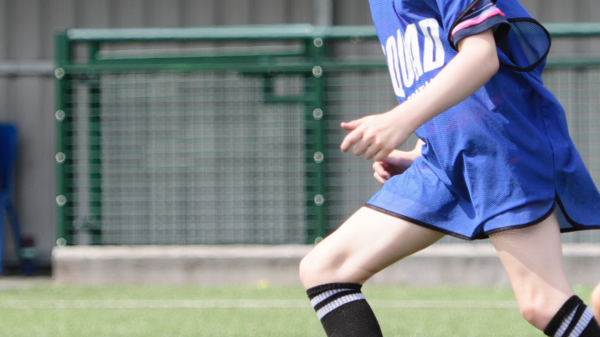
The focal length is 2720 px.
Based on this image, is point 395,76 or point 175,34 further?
point 175,34

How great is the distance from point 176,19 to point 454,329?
10.4 metres

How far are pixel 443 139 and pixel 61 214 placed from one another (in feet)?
41.1

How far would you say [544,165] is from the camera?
21.1 feet

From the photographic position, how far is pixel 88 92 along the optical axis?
1907cm

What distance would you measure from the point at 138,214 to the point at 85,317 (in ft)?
13.8

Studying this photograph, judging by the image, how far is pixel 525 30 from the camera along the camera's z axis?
647cm

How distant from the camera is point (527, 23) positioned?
21.2 feet

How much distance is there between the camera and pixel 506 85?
6466 millimetres

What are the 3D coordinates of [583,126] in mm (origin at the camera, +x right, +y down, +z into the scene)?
(1949, -289, 18631)

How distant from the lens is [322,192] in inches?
727

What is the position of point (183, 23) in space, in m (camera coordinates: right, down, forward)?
(-1.00, -1.25, 23.45)

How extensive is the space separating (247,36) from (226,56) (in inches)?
37.5

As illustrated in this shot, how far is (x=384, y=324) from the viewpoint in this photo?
546 inches

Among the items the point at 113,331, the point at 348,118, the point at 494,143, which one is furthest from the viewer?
the point at 348,118

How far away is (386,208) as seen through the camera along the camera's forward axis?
21.9 ft

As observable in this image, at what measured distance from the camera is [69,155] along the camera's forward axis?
19.0 metres

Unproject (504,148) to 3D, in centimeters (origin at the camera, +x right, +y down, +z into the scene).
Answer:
(48, -5, 638)

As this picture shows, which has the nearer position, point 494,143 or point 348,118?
point 494,143

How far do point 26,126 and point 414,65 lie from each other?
16482mm

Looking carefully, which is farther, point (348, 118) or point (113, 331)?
point (348, 118)

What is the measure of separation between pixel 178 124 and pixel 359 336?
42.2 ft

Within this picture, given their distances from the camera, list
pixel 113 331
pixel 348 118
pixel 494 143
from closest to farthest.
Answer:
pixel 494 143 → pixel 113 331 → pixel 348 118
